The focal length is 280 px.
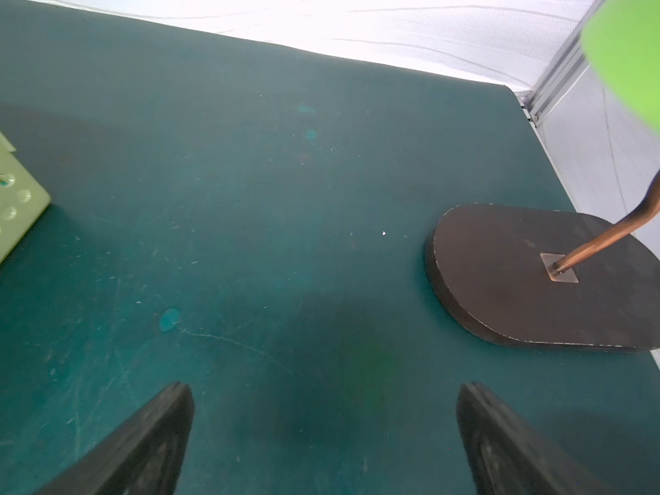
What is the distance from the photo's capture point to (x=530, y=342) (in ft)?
0.695

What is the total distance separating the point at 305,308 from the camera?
213 millimetres

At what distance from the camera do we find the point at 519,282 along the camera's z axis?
23.6 centimetres

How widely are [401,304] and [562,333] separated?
4.73 inches

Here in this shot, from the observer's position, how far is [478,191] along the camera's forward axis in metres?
0.312

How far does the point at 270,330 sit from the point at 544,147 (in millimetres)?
457

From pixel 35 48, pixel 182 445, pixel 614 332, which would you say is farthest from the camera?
pixel 35 48

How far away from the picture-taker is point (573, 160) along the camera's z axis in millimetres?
379

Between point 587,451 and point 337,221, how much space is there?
0.770 feet

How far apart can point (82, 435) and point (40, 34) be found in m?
0.452

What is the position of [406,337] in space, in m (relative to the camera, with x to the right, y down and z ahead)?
(0.059, 0.064, 0.216)

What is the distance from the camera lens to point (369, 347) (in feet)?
0.678

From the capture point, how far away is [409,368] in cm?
20.4

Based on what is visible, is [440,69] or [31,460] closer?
[31,460]

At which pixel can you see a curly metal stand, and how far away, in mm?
(622, 228), 196 mm

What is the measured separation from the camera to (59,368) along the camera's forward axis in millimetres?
167

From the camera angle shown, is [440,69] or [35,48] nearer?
[35,48]

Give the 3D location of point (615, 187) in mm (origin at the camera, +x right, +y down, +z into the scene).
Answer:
(328, -65, 330)
